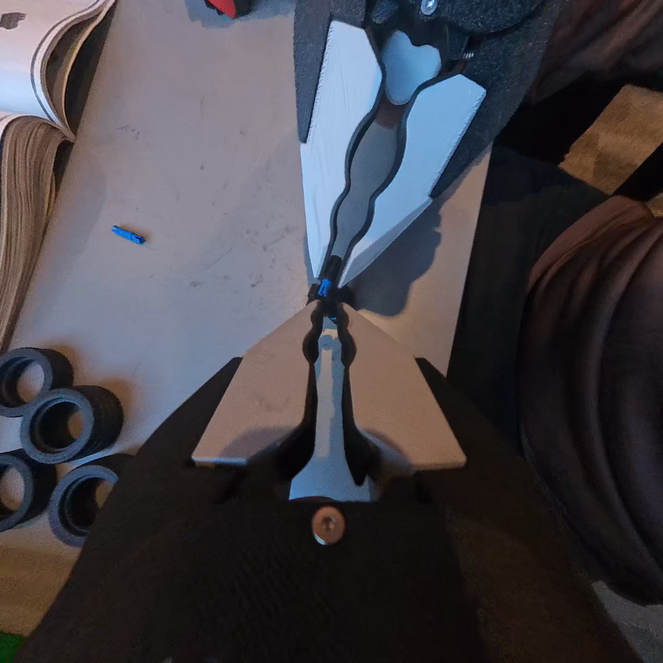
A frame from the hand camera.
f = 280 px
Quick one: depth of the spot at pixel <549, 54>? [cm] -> Close to 19.4 cm.
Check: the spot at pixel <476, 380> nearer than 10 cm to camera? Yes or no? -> No
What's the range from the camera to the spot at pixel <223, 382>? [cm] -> Its depth is about 8.5 cm.
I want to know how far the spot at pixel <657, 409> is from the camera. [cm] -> It's 16.4 cm away.
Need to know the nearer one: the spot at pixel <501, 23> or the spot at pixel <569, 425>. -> It's the spot at pixel <501, 23>.
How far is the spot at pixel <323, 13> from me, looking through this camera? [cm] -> About 10.4 cm from the camera.
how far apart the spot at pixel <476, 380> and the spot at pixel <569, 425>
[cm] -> I get 7.6 cm.
